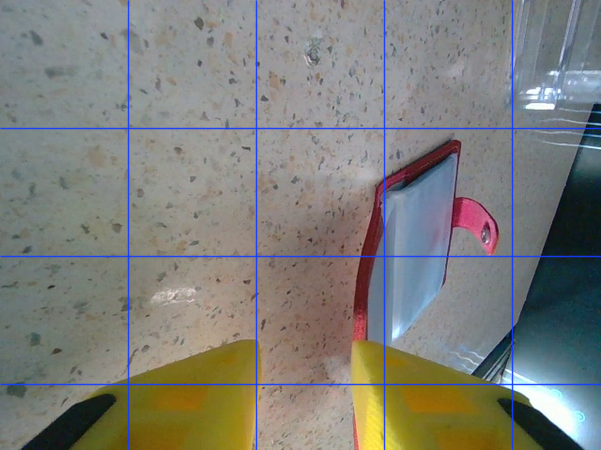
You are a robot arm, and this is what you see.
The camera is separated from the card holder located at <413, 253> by 18.7 centimetres.
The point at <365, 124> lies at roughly 14.4 centimetres from the camera.
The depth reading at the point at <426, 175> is 17.8 centimetres.
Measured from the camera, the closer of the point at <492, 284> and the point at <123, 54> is the point at <123, 54>.
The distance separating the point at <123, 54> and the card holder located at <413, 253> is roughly 15.5 centimetres.
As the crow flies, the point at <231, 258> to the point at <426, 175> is 11.0 centimetres.
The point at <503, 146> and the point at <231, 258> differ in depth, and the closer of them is the point at <231, 258>.
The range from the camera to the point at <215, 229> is 10.6 centimetres.
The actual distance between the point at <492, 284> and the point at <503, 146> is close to 18.2 centimetres.
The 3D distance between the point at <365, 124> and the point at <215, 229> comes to 7.6 centimetres.
